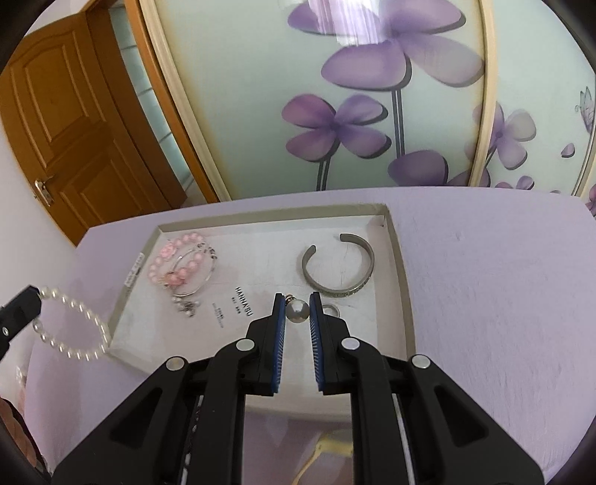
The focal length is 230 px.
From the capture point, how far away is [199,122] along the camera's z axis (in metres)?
0.546

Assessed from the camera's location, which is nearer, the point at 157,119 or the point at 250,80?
the point at 250,80

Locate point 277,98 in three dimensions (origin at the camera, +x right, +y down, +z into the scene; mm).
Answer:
(-49, -355, 488)

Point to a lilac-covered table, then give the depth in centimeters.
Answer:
(484, 284), 16.2 centimeters

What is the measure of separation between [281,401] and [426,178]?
0.686 meters

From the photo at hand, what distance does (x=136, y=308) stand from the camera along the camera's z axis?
0.723ft

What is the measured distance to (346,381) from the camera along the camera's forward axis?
0.214 feet

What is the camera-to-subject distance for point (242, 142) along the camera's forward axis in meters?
0.594

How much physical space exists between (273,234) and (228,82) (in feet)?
1.525

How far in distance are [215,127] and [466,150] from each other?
0.731 meters

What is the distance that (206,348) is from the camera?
0.180m

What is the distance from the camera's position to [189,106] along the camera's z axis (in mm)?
497

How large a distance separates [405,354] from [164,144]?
7.232ft

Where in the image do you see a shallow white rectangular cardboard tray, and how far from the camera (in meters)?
(404,284), 0.162 meters

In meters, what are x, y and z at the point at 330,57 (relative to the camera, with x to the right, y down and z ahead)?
(0.074, -0.418, 0.393)

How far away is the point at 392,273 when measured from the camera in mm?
188

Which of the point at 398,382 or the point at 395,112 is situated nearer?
the point at 398,382

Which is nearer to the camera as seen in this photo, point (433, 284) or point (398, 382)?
point (398, 382)

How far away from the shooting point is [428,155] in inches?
21.35
